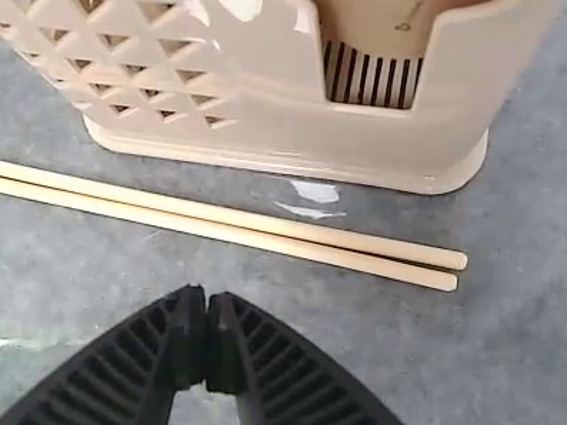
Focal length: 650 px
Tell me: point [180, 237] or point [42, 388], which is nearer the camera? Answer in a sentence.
Of point [180, 237] and point [42, 388], nearest the camera position is point [42, 388].
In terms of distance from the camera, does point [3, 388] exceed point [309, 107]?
Yes.
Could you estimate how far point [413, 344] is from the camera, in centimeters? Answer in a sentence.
The range from the camera to point [413, 344] is 20.8 cm.
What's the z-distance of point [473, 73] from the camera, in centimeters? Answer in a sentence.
Point [473, 73] is at a depth of 14.4 cm.
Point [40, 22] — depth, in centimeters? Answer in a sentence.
The camera's distance to point [40, 22] comes out to 15.1 cm.
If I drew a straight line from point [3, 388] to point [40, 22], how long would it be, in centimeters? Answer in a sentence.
Point [3, 388] and point [40, 22] sit about 13.1 cm from each other.
